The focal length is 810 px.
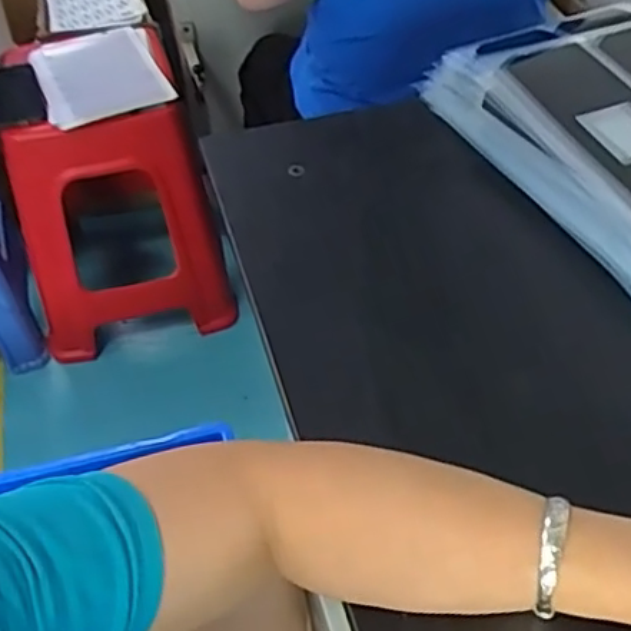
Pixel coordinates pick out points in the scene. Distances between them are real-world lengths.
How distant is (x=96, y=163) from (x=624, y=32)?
840 millimetres

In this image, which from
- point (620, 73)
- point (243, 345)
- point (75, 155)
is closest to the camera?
point (620, 73)

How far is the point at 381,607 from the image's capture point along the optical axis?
41.4cm

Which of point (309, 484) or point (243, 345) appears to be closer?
point (309, 484)

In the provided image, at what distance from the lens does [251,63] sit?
1345mm

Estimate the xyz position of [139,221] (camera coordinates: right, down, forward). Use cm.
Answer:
(-35.8, -19.2, 164.8)

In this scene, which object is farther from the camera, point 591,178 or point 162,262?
point 162,262

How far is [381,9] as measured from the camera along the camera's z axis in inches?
36.26

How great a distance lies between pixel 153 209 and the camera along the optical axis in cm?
162.1

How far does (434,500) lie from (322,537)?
0.196 ft

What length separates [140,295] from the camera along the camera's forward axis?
4.769 feet

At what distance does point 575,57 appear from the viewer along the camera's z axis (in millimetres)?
715

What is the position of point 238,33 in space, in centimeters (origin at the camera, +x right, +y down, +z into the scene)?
(-14.2, -51.7, 149.6)

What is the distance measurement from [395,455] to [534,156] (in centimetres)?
30.9

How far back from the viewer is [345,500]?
398 millimetres

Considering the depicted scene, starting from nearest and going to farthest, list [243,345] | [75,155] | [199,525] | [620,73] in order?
[199,525] < [620,73] < [75,155] < [243,345]

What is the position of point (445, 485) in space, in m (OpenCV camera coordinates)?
(0.066, 0.087, 0.412)

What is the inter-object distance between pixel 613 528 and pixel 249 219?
0.35 meters

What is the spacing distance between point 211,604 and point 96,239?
1372 mm

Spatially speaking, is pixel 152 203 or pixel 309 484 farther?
pixel 152 203

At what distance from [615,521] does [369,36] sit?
0.70 meters

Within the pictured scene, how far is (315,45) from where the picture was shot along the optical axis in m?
1.04

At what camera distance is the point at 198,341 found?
1.56 meters
